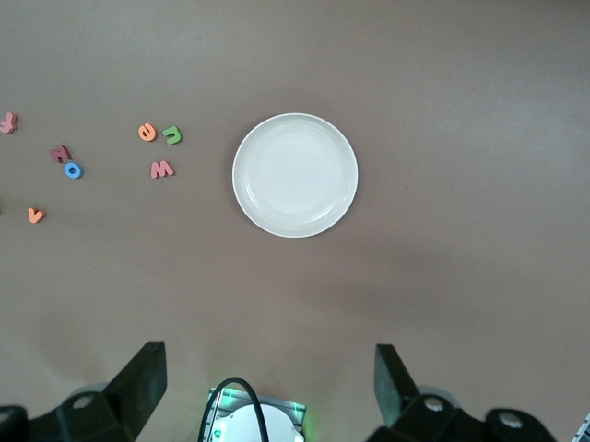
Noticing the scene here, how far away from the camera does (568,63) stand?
54.6 cm

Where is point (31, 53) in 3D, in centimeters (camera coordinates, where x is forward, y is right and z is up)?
(53.4, -40.1, 25.5)

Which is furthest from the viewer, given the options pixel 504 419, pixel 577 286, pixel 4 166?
pixel 577 286

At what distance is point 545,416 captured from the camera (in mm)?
713

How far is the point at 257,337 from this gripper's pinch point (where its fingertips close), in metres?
0.529

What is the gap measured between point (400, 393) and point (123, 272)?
620 mm

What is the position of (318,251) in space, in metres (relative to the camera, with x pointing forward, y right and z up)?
(0.622, 0.037, -0.051)

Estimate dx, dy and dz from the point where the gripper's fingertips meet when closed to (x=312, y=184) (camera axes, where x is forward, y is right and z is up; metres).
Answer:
(0.423, 0.035, 0.122)

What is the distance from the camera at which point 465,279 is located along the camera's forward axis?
637mm

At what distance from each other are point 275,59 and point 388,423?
1.726 ft

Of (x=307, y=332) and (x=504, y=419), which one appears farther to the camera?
(x=307, y=332)

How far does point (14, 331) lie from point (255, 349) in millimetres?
451

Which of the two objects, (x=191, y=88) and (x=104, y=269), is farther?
(x=104, y=269)

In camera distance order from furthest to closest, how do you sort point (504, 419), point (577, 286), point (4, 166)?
point (577, 286)
point (4, 166)
point (504, 419)

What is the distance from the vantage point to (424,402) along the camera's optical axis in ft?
0.344

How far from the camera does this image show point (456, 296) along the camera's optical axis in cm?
64.5

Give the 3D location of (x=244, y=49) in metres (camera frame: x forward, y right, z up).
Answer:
(0.535, -0.079, 0.262)

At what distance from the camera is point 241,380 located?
68.8 cm

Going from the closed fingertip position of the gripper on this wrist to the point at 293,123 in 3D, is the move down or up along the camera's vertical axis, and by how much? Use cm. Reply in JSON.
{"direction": "up", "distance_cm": 21.3}

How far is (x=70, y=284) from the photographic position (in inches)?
25.04

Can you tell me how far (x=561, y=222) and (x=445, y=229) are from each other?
0.203 metres

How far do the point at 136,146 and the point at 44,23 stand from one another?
21.3 centimetres

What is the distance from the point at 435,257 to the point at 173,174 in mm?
469

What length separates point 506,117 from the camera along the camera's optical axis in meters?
0.567

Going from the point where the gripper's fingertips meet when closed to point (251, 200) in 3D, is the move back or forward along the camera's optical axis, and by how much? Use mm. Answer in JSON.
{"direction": "forward", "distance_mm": 424}

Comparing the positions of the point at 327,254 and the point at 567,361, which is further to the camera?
the point at 567,361

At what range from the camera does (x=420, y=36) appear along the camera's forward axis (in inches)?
21.00
